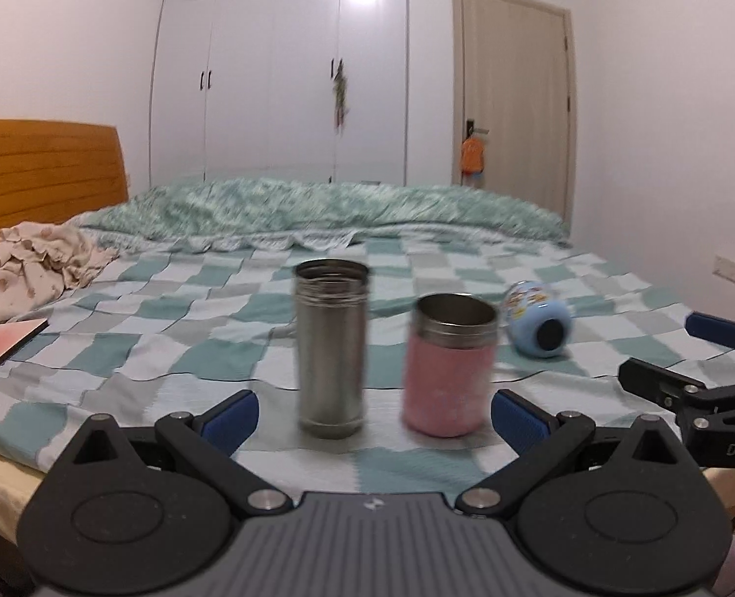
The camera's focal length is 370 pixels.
Looking at this photo, what's the depth of the light blue cup? Answer in inches. Not visible? Then just say N/A.
16.8 inches.
how far away is the short pink cup from the camera in this shot
Answer in inches. Not visible? Then just say N/A.
11.1 inches.
Measure how far the spot at pixel 122,434 and the bed @ 181,338 are from each other. Answer in inches. Not visible? Then just say N/A.
17.6 inches.
Work out how far the rumpled green quilt @ 328,208 is from the camera's viewpoint. Answer in inches. Not visible? Then just say N/A.
44.9 inches.
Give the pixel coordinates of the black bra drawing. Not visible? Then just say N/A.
N/A
